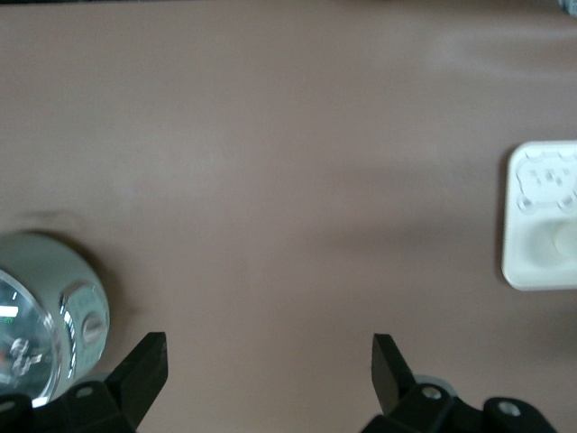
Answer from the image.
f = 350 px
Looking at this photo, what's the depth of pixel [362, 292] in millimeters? Looks like 545 mm.
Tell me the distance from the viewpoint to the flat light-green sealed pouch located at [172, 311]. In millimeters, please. I don't see the flat light-green sealed pouch anywhere in the frame.
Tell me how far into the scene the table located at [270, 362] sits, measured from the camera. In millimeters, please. I'd estimate 557 mm.
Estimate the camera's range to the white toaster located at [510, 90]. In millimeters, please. I can't tell, because I don't see any white toaster.
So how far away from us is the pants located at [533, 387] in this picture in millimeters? No pants in view, so I can't say.
